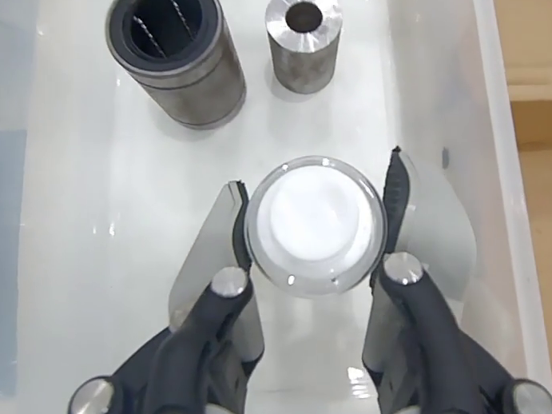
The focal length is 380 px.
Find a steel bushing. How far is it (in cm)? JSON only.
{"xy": [302, 45], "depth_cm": 18.5}
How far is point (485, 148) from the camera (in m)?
0.139
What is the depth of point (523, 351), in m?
0.120
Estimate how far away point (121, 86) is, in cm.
23.2
